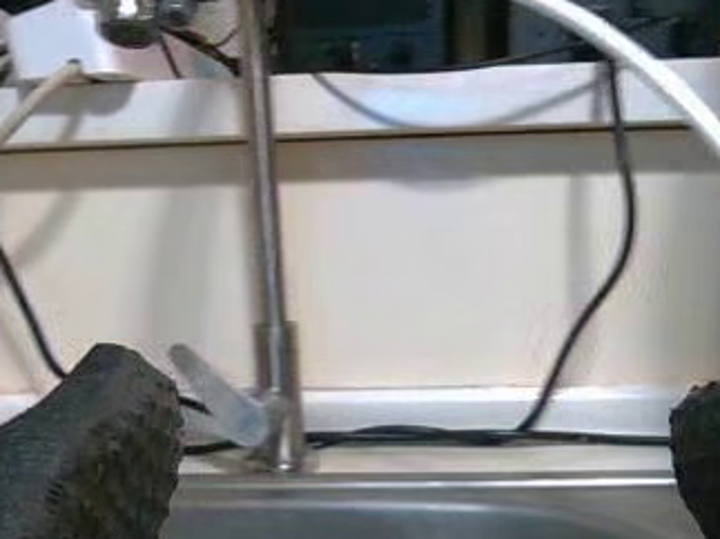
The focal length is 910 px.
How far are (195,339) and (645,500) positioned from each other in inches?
11.82

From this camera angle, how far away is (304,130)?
1.763 ft

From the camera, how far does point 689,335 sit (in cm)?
55.2

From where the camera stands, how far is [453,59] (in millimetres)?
631

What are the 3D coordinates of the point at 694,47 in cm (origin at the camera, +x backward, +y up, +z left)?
(-56.7, 13.9, -21.2)

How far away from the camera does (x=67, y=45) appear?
1.732 feet

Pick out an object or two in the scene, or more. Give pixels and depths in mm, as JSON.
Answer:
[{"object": "tap", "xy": [255, 163], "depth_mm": 509}, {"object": "white hose", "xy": [654, 76], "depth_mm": 270}]

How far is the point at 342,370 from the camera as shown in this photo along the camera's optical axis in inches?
22.87

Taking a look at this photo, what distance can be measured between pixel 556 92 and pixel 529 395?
0.187 m

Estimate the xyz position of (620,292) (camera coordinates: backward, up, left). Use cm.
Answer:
(-55.4, -1.5, -16.4)

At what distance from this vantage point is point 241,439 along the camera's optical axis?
1.622ft

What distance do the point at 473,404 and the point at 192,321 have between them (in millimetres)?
191

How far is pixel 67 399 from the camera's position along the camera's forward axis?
0.280 feet

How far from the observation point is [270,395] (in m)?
0.509

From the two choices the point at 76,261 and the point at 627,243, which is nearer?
the point at 627,243

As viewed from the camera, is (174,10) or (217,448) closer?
(174,10)

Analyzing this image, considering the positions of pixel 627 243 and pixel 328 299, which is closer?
pixel 627 243

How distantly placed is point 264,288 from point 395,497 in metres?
0.141
